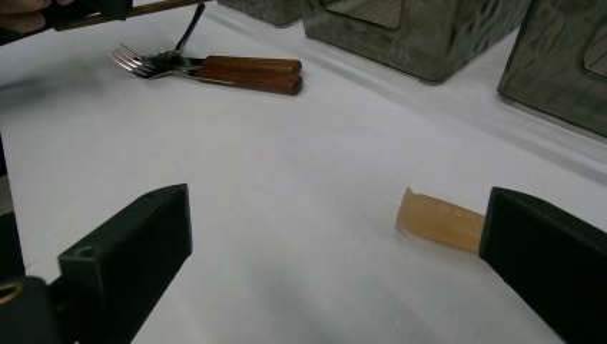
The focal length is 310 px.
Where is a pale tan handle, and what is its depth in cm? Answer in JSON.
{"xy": [438, 218], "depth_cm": 13.9}
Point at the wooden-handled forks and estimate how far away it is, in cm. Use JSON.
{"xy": [236, 69], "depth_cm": 26.0}
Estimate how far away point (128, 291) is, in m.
0.06
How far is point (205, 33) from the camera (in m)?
0.35
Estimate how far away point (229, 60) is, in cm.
26.8
